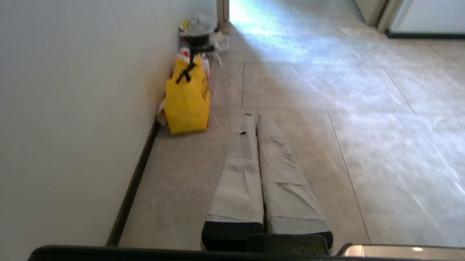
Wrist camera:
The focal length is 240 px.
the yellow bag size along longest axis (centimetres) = 30.3
